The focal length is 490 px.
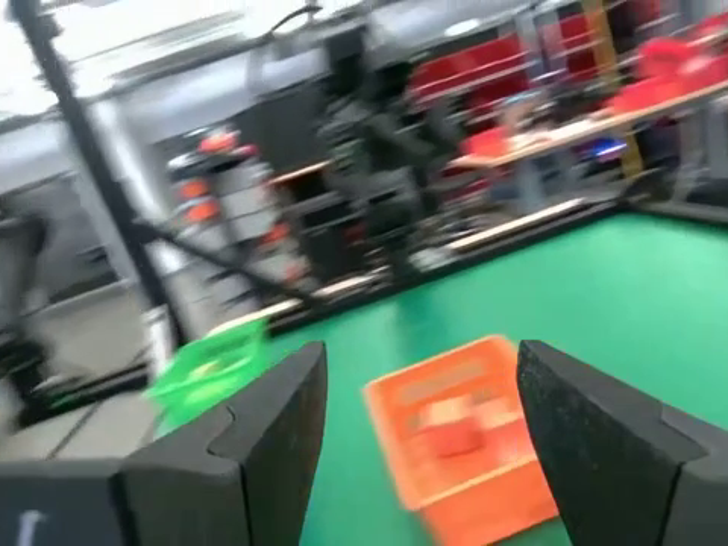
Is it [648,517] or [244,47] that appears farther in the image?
[244,47]

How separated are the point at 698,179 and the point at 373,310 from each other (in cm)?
267.1

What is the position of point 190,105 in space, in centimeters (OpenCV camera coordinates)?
(-143.9, -139.3, 408.3)

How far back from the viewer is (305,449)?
0.275 feet

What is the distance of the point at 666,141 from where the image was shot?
337.2 cm

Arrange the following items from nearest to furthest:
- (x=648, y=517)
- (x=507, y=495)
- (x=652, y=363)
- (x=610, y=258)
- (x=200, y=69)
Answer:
(x=648, y=517) → (x=507, y=495) → (x=652, y=363) → (x=610, y=258) → (x=200, y=69)

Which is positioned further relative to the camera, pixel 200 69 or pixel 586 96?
pixel 200 69

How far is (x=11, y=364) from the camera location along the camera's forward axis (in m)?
0.712

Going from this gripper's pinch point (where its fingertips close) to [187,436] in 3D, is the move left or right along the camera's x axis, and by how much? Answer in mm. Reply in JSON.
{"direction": "left", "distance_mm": 35}

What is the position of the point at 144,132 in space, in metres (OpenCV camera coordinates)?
(-1.813, -1.163, 4.076)

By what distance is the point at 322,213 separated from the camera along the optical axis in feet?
11.892

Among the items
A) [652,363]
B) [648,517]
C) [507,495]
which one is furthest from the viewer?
[652,363]

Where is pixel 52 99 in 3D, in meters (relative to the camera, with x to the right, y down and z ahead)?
(-0.394, -0.220, 0.621)

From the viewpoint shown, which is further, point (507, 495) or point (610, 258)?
point (610, 258)

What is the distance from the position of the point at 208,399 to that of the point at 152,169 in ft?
13.393

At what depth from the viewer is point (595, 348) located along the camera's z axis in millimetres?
438

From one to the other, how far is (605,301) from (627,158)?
11.364 feet

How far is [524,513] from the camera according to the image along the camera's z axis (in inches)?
10.59

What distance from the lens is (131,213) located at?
669 mm

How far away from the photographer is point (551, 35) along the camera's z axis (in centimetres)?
321.1

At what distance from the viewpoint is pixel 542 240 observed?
755mm

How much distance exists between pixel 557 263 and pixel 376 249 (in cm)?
26.5

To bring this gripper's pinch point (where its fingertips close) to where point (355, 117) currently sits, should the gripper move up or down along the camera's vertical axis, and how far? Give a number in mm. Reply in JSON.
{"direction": "up", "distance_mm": 194}

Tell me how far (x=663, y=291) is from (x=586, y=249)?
181mm

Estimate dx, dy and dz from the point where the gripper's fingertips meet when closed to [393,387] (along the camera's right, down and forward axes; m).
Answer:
(0.011, 0.072, 0.280)

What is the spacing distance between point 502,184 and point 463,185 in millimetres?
341

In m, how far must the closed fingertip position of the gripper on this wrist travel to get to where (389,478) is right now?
0.289
